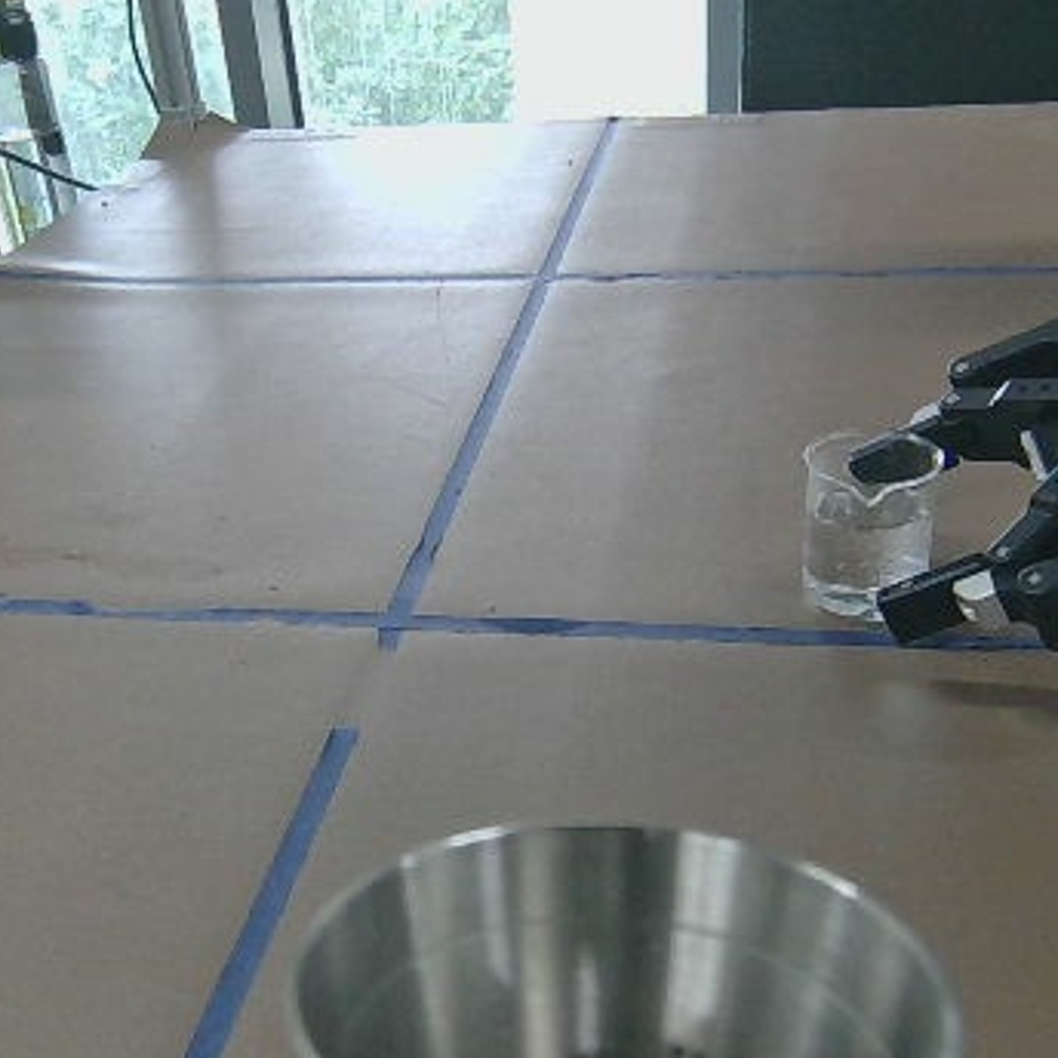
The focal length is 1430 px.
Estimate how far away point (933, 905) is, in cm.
41.3
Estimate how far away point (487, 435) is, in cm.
70.8
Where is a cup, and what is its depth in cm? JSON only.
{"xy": [871, 533], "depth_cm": 52.6}
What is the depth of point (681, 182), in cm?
103.8
